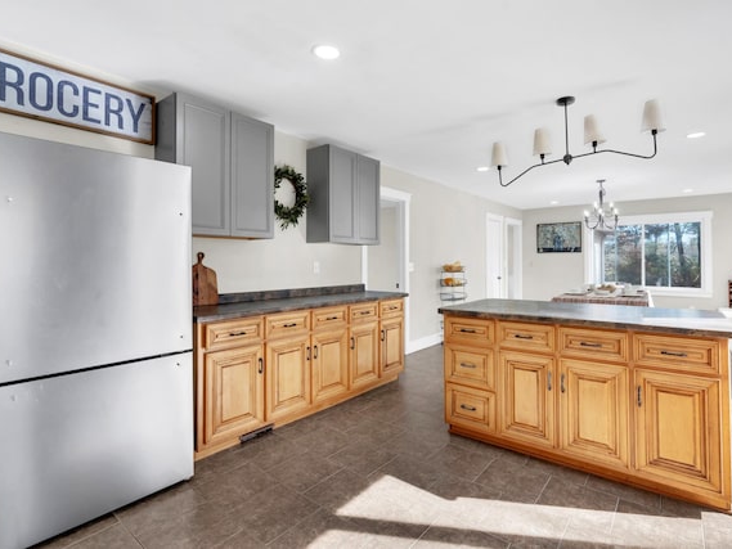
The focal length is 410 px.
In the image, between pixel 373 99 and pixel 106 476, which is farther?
pixel 373 99

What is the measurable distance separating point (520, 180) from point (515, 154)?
5.16ft

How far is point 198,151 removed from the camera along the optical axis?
116 inches

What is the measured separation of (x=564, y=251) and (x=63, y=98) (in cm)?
864

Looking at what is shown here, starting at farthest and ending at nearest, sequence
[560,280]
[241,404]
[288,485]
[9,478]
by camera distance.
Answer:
[560,280]
[241,404]
[288,485]
[9,478]

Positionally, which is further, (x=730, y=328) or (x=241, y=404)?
(x=241, y=404)

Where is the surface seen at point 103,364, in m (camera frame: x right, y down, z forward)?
(-1.29, 0.44, 2.04)

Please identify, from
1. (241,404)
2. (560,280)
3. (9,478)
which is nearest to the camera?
(9,478)

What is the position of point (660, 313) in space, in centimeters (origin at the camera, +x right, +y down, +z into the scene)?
(184, 24, 248)

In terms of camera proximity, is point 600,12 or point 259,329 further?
point 259,329

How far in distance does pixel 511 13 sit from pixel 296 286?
283 cm

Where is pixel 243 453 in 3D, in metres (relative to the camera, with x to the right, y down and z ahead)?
(-0.81, 1.19, 2.73)

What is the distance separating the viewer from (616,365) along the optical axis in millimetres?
2219

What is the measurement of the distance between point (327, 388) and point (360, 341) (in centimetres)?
55

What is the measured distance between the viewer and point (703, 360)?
1977mm

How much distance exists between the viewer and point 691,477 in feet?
6.62

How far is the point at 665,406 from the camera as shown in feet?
6.83

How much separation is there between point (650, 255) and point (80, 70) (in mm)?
9027

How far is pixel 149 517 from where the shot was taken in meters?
2.05

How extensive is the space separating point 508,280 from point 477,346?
22.7 ft

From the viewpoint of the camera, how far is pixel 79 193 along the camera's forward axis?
1968mm

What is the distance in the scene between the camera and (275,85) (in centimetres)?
288

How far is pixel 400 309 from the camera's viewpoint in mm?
4299
